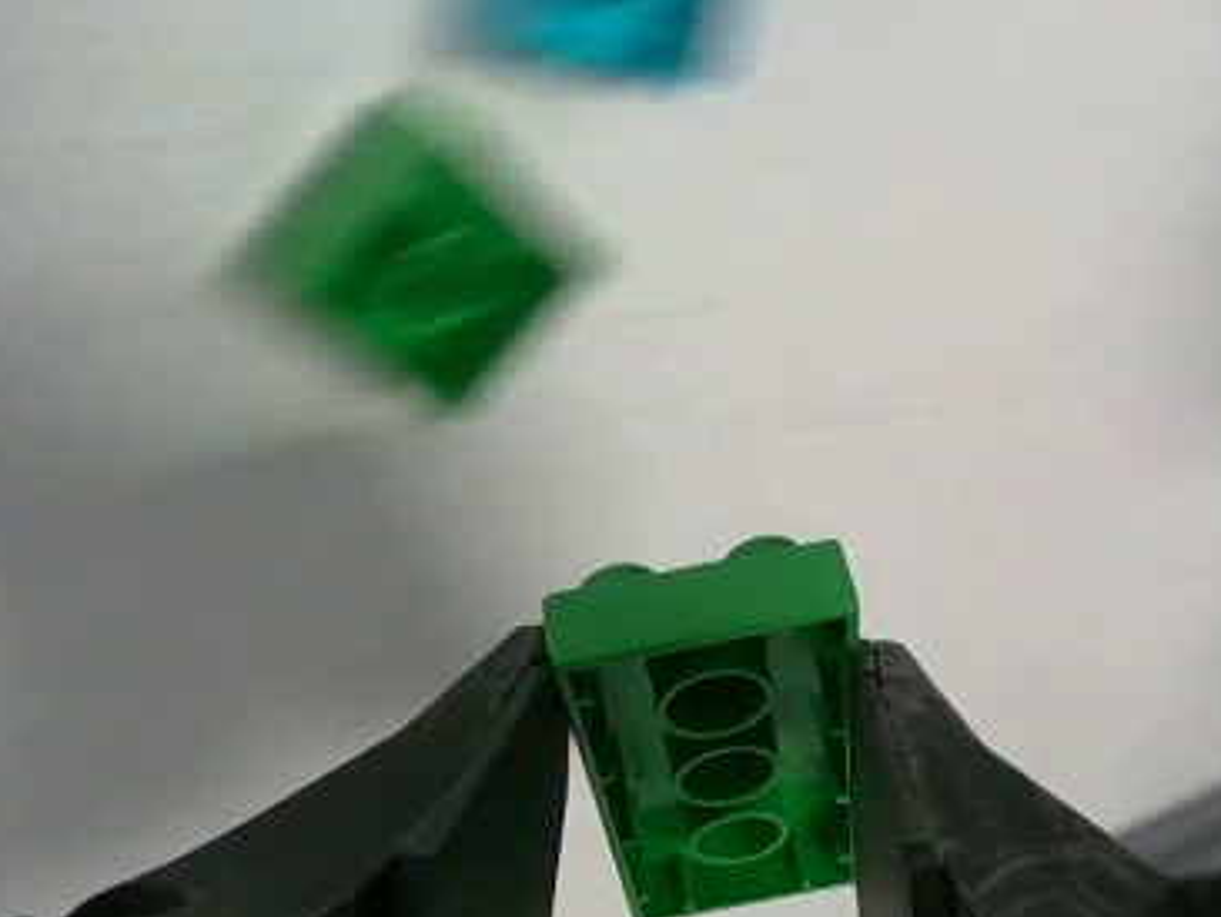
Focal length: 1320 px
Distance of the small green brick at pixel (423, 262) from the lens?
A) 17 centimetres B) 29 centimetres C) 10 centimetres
A
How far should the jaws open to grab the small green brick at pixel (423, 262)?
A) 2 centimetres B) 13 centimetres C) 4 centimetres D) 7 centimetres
C
